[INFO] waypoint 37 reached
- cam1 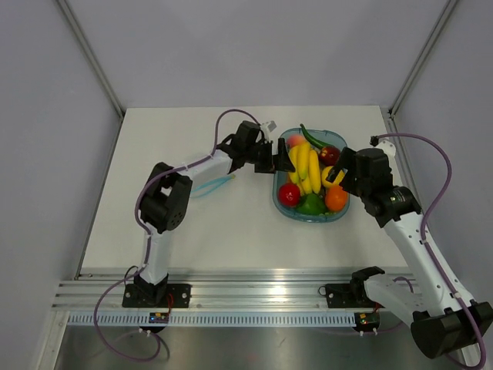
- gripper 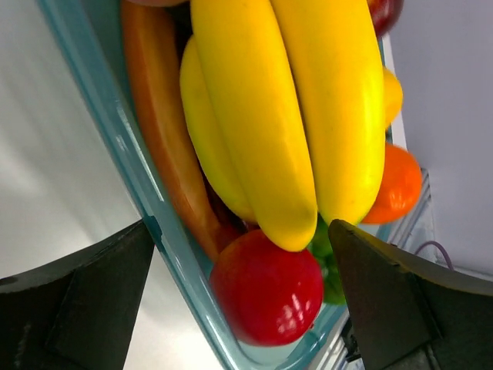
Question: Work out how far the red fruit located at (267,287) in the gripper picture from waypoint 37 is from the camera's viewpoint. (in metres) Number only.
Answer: 0.156

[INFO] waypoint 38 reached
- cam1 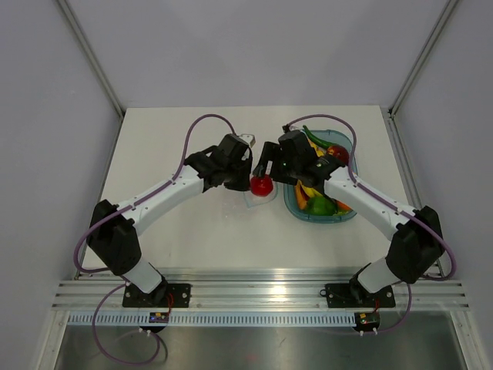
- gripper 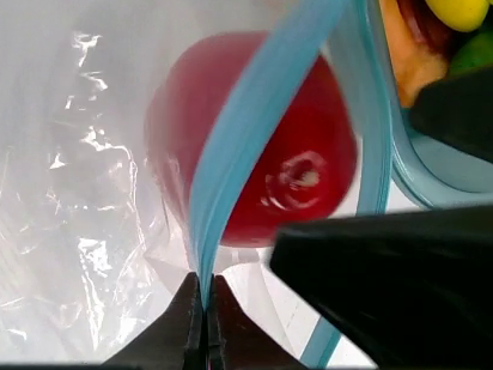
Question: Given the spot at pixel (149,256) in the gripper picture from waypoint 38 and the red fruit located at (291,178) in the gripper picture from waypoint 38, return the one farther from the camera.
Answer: spot at pixel (149,256) in the gripper picture from waypoint 38

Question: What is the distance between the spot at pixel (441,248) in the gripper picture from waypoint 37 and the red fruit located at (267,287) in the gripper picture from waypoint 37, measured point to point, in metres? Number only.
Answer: 0.747

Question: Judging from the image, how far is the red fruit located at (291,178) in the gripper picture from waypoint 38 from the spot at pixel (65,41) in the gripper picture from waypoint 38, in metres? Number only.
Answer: 0.171

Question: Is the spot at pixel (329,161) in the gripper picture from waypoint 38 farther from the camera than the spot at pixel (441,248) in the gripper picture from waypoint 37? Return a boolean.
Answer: false

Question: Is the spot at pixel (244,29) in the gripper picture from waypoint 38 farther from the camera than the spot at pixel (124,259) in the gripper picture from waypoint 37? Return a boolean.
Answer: true

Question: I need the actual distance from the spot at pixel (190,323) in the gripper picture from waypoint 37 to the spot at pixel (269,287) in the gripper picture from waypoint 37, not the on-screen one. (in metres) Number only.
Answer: 0.131

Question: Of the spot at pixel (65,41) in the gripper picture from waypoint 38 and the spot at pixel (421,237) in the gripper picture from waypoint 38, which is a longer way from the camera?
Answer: spot at pixel (65,41) in the gripper picture from waypoint 38

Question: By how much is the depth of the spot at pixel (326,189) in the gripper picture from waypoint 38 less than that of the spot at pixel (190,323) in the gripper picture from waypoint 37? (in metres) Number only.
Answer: 0.100

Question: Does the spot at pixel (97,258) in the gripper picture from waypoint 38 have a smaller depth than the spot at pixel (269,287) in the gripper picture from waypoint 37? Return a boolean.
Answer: false

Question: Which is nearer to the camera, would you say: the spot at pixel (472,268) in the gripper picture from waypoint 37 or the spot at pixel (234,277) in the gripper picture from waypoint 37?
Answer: spot at pixel (234,277) in the gripper picture from waypoint 37

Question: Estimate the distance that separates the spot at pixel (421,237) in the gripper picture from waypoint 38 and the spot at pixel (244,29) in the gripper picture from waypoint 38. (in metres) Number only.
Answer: 0.238

